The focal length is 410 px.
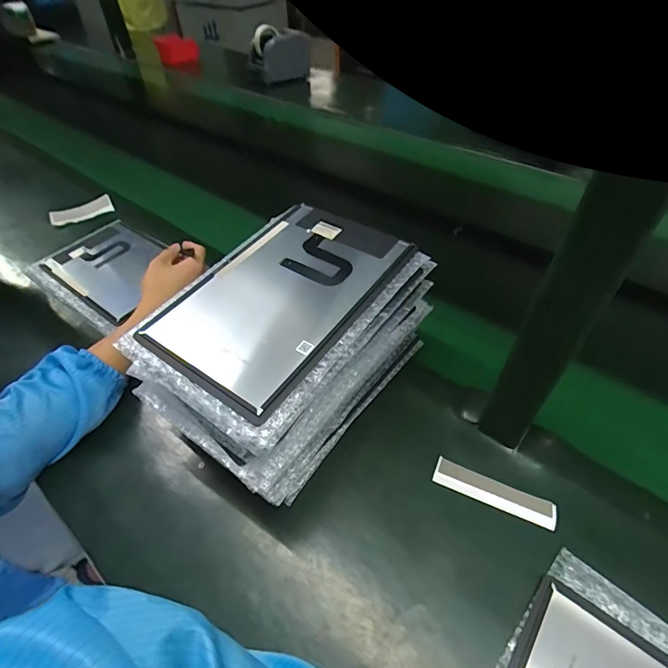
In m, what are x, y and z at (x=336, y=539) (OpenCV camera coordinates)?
(0.003, 0.192, 0.384)

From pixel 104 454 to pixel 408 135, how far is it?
1.293 meters

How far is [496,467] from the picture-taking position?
0.425 m

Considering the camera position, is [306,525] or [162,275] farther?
[162,275]

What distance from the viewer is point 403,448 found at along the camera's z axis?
438 mm

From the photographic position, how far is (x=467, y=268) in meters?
0.708

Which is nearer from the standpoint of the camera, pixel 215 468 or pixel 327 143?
pixel 215 468

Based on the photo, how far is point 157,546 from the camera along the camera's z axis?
14.87 inches

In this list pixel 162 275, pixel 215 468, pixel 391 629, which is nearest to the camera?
pixel 391 629

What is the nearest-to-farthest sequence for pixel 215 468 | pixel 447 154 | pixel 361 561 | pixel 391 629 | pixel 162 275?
pixel 391 629 < pixel 361 561 < pixel 215 468 < pixel 162 275 < pixel 447 154

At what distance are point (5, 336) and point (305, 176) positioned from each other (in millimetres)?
1153

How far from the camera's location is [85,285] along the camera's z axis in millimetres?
633

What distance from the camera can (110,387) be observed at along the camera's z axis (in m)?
0.453

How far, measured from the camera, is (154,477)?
42.8 cm

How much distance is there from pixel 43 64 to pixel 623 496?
152.7 cm

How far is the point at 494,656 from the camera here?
32.3 centimetres

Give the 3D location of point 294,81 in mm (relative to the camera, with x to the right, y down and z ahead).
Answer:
(-118, -746, 1214)

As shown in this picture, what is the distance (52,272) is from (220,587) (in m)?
0.495

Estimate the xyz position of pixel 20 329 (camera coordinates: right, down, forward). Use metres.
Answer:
(-0.495, -0.006, 0.648)

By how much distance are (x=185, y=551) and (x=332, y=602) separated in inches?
5.49

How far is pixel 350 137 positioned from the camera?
4.487 ft

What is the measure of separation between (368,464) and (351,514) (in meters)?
0.052

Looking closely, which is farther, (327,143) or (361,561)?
(327,143)
